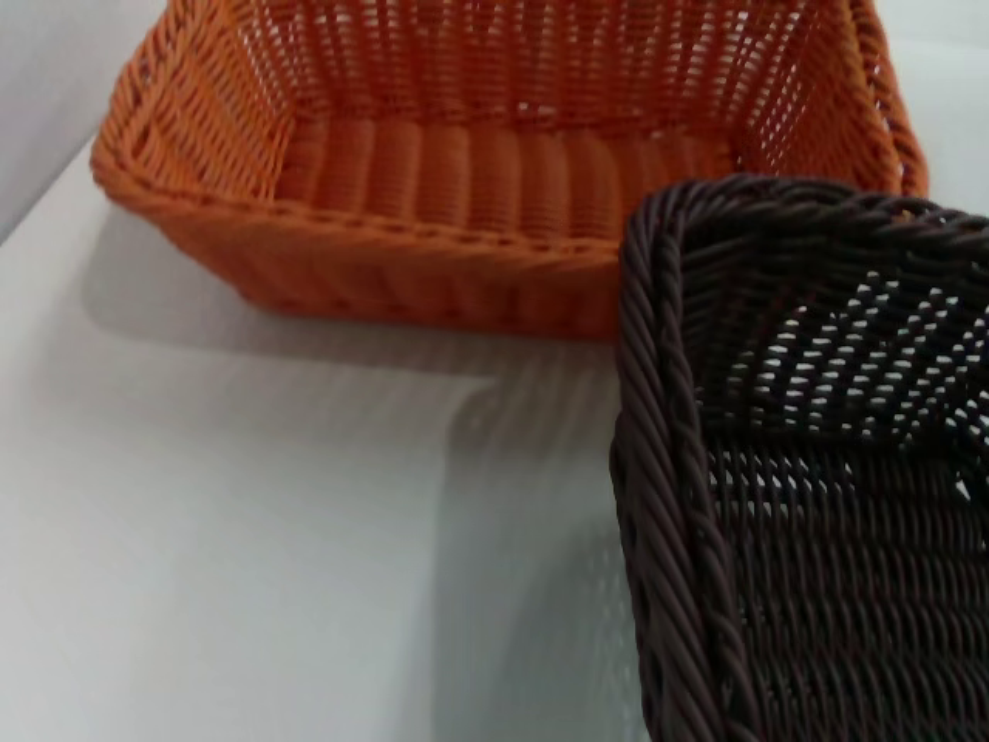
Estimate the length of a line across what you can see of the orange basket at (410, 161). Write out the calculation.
Actual size ≈ 32.3 cm
Edges: (93, 169), (924, 169)
Apparent size = 924 - 93 = 831 px
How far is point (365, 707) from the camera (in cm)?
33.6
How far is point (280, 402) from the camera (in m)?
0.418
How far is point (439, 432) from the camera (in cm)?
41.0
